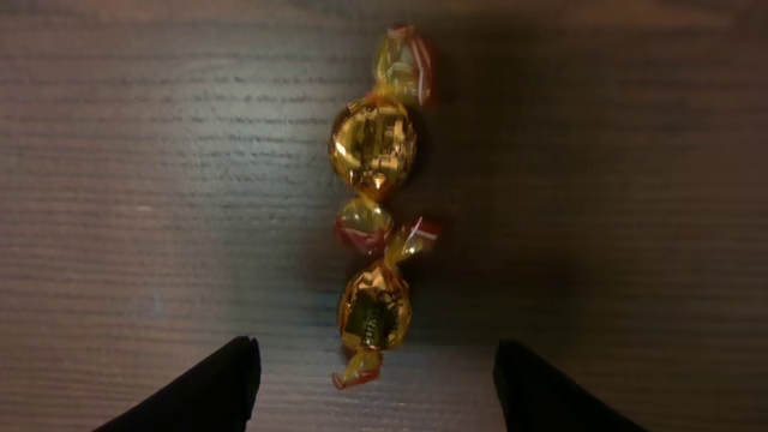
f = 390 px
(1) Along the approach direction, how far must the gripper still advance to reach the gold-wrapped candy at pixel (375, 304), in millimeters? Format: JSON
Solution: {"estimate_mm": 13}
